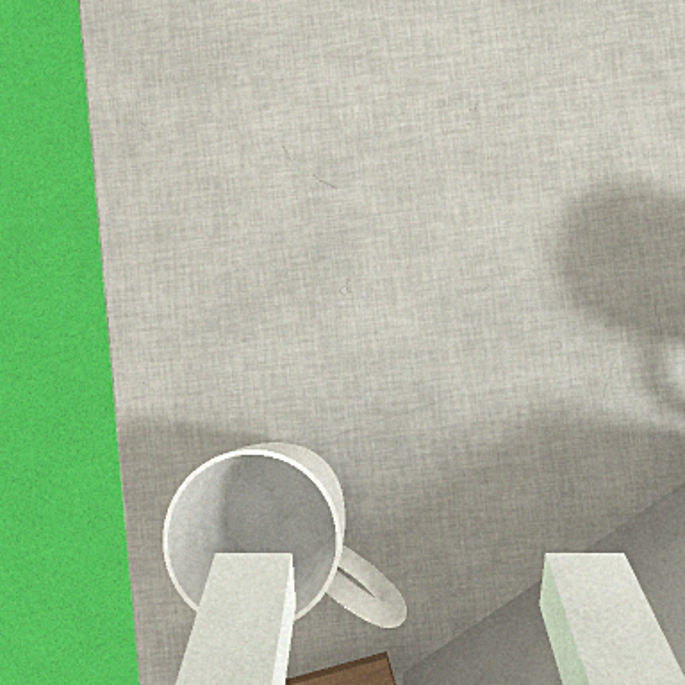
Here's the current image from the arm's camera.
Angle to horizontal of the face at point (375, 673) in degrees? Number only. 1
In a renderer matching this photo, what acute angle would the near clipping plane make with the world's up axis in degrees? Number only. 85
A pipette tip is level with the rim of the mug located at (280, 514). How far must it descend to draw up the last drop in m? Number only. 0.078
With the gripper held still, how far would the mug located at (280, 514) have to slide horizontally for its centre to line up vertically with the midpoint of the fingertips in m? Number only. 0.067
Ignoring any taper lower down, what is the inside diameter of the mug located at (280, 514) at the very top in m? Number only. 0.068
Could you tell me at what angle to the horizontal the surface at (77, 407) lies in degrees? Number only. 0
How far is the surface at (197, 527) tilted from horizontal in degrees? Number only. 87
